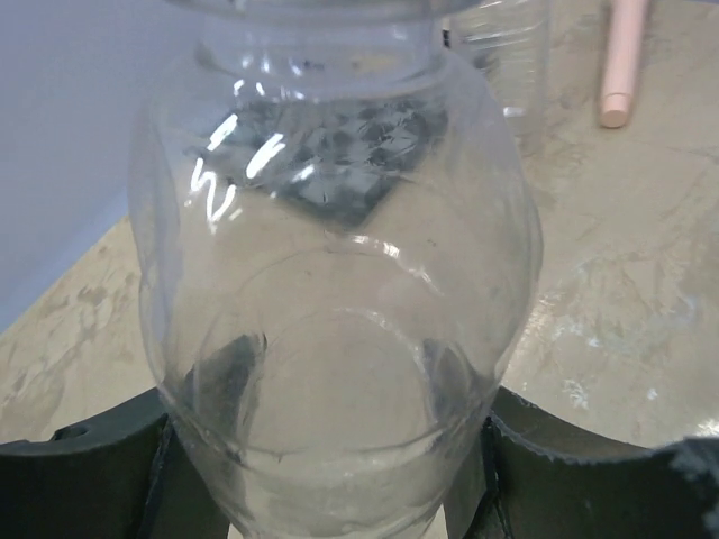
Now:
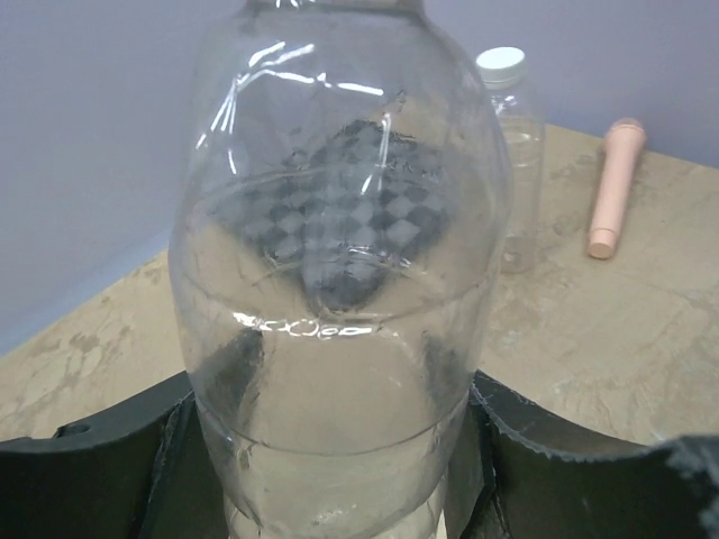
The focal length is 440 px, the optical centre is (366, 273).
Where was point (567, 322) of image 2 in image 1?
[584, 200]
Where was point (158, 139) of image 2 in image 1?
[116, 66]
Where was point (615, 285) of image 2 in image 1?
[631, 154]
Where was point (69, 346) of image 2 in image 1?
[78, 301]
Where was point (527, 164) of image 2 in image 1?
[531, 28]
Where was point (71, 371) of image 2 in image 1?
[86, 325]
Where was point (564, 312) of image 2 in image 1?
[580, 190]
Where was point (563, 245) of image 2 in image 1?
[572, 119]
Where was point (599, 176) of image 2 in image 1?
[605, 37]
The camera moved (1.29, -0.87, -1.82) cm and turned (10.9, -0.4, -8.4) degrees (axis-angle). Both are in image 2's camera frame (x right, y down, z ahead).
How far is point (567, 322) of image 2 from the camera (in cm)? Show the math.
Match in image 1: (584, 200)
Lens distortion: small
With the camera's turn undone = (584, 200) rotated by (-10.9, 0.4, 8.4) degrees = (589, 317)
Parallax in x = 589 − 567 = 22 px
Pixels from centre = 589 − 366 = 223 px
Depth = (focal length × move right − pixels from centre × move ahead) / parallax = (440 × 1.29 − 223 × (-1.82)) / 22 = (567.6 − (-405.86)) / 22 = 973.46 / 22 = 44.2 cm
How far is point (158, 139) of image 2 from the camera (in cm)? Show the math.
Match in image 1: (116, 66)
Lens distortion: small
With the camera's turn undone = (116, 66) rotated by (-10.9, 0.4, 8.4) degrees = (163, 131)
Parallax in y = 131 − 139 = -8 px, too small to triangulate
Depth by eye ≈ 61.3 cm
